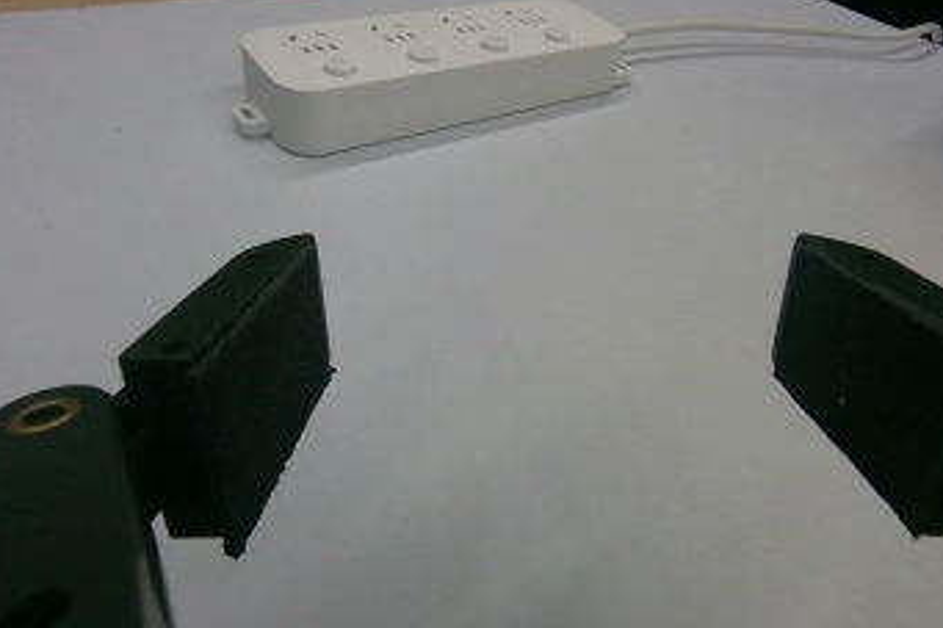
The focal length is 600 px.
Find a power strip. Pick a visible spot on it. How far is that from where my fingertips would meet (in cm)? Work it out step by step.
Where the fingertips would meet: pixel (535, 270), depth ≈ 10.8 cm
Power strip: pixel (355, 81), depth ≈ 25.7 cm
Forward = object depth − fingertip depth = 25.7 − 10.8 = 14.9 cm
Right of the fingertips ≈ -7.1 cm
Down from the fingertips ≈ -8.8 cm
Distance = √(forward² + right² + down²) = √(14.9² + (-7.1)² + (-8.8)²) = 18.7 cm
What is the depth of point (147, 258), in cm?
21.1
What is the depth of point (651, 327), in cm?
21.9
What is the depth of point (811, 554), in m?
0.162
